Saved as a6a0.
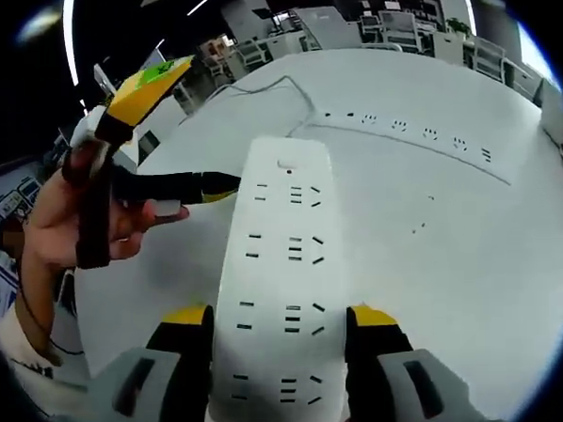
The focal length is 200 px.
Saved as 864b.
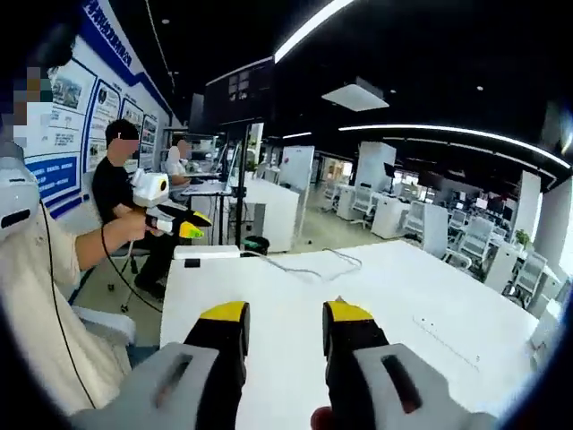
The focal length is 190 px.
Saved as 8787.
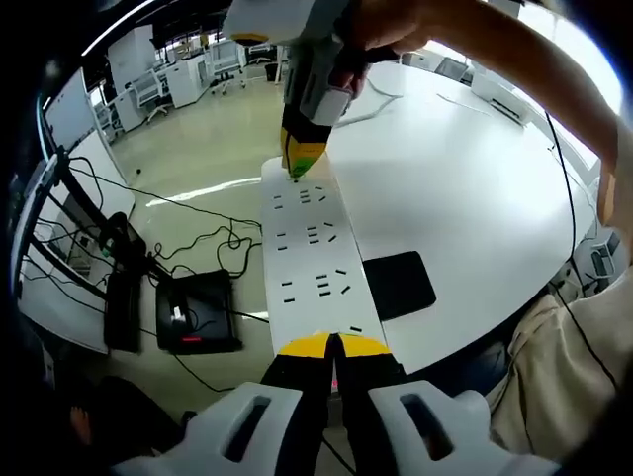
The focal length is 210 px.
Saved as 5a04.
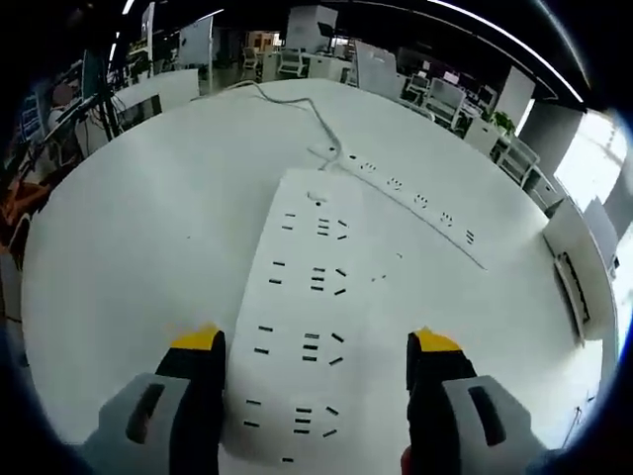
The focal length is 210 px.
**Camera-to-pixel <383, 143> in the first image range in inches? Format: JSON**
{"answer_in": 7.7}

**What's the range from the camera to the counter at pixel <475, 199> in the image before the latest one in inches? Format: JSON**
{"answer_in": 8.9}

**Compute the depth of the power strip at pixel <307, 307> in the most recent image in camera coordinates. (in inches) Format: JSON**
{"answer_in": 4.3}

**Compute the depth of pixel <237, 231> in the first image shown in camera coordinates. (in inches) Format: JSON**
{"answer_in": 4.5}

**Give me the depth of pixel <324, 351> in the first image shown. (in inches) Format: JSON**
{"answer_in": 3.0}

